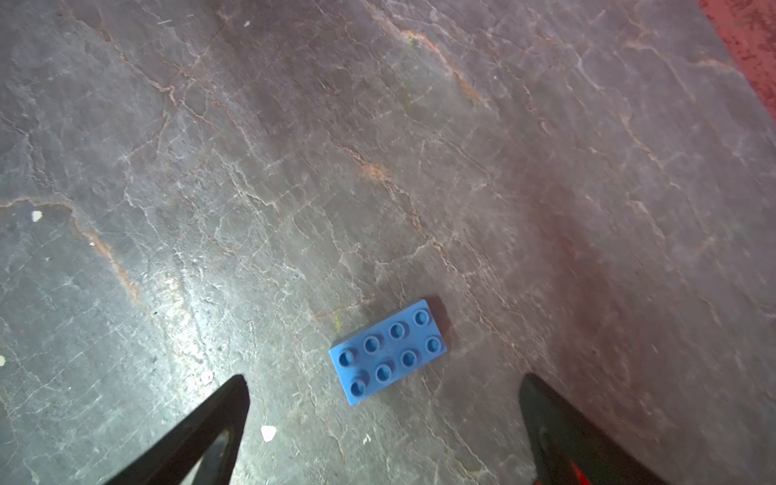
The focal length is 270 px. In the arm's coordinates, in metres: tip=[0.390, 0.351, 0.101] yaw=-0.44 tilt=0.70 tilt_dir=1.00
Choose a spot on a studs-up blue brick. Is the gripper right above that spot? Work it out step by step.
Studs-up blue brick: at (384, 352)
Spot straight below the gripper: (372, 357)
Gap right in the image: about 0.007 m
Gap up in the image: about 0.002 m
Image right, in the arm's axes = (cos(yaw), sin(yaw)) = (cos(-0.44), sin(-0.44)) = (0.905, -0.426)
Image up, in the arm's axes = (-sin(yaw), cos(yaw)) = (0.426, 0.905)
Move = gap right * image right + gap up * image up = 0.007 * (0.905, -0.426) + 0.002 * (0.426, 0.905) = (0.007, -0.001) m
Goal = tip + move = (0.390, 0.351) + (0.007, -0.001) = (0.397, 0.350) m
Length of the move = sqrt(0.007^2 + (-0.001)^2) = 0.007 m
Lined up (within 0.02 m)? 0.007 < 0.02, so yes
